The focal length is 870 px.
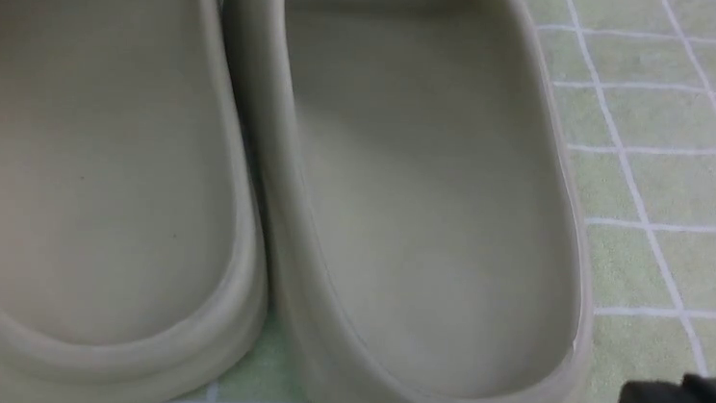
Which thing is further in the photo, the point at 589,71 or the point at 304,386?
the point at 589,71

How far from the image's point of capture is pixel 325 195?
25.9 cm

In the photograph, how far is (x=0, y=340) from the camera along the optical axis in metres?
0.199

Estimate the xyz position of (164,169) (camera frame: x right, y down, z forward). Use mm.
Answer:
(-57, -9, 256)

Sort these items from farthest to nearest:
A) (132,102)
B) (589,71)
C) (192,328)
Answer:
(589,71) > (132,102) > (192,328)

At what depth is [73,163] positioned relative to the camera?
10.21 inches

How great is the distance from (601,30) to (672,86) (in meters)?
0.043

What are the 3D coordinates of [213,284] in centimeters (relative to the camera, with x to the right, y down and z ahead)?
(-3.8, 2.2, 22.5)

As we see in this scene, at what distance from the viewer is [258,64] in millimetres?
253

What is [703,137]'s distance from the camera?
1.117 ft

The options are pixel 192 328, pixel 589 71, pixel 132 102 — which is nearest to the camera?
pixel 192 328

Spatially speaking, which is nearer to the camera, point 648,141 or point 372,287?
point 372,287

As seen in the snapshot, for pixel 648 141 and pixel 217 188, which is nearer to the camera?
pixel 217 188

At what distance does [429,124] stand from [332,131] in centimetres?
3.3

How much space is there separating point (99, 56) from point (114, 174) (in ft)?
0.177

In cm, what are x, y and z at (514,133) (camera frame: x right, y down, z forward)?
(4.9, -2.1, 27.5)

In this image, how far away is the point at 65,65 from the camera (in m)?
0.287

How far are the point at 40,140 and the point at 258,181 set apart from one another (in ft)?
0.230

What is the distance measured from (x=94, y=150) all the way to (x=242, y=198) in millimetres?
58

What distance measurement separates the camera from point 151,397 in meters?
0.215

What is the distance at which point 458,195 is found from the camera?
268 mm

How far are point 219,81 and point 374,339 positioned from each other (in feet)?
0.290

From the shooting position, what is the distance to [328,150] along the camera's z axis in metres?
0.274
